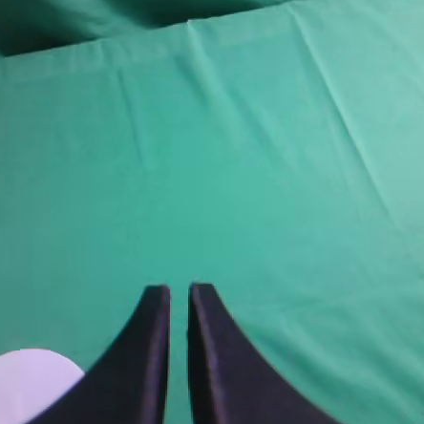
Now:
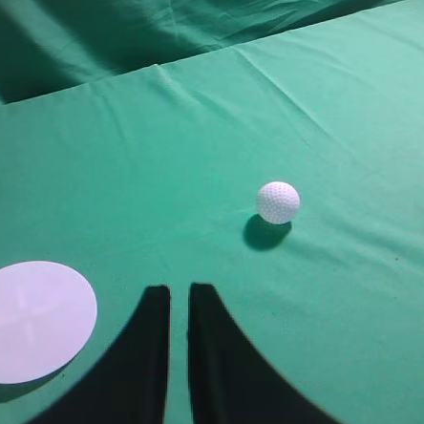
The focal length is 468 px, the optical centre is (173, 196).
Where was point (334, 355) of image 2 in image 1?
out of view
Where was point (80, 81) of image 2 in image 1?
[92, 34]
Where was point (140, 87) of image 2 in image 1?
[165, 61]
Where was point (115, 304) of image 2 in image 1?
hidden
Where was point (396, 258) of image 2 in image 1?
[422, 412]
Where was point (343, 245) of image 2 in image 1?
[369, 383]
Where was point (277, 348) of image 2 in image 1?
out of view
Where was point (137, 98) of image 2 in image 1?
[160, 83]
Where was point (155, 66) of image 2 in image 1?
[187, 24]
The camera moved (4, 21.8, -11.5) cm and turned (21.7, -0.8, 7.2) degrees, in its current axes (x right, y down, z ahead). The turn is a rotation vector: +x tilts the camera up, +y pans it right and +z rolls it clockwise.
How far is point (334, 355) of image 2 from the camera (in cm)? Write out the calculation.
Same point in image 1: out of view, so can't triangulate
Estimated depth: about 34.5 cm
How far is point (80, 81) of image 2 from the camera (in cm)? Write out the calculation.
Same point in image 1: (92, 34)
Lens distortion: small
Corrected for the turn = (92, 34) rotated by (-21.7, 0.8, -7.2) degrees = (95, 227)
Shift in y = 227 - 81 = 146 px
Pixels from centre = 227 - 196 = 31 px
Depth = (focal length * move down - pixels from centre * move ahead) / shift = (468 * 21.8 - 31 * (-11.5)) / 146 = (10202.4 - (-356.5)) / 146 = 10558.9 / 146 = 72.3 cm
